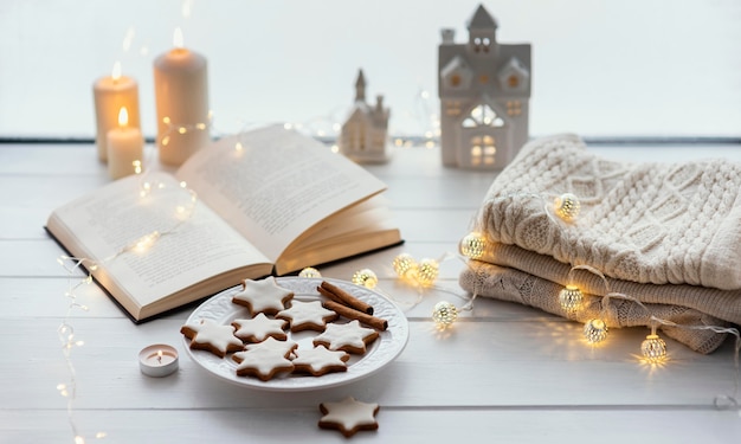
| d(the small ceramic house ornament located at [482, 96], the white pillar candle located at [181, 103]) | 1.3 ft |
| the small ceramic house ornament located at [482, 96] span across | 0.4 ft |
| the white pillar candle located at [181, 103] aperture needed | 0.2 ft |
| the white ceramic plate located at [304, 339] real-world length | 0.7 ft |
| the open book located at [224, 222] depth from viewpoint | 5.8 ft |
| depth at the small ceramic house ornament located at [482, 96] | 6.6 ft |
| the small ceramic house ornament located at [482, 96] length estimate | 0.7 ft |
| the open book located at [224, 222] longest dimension | 1.2 ft |
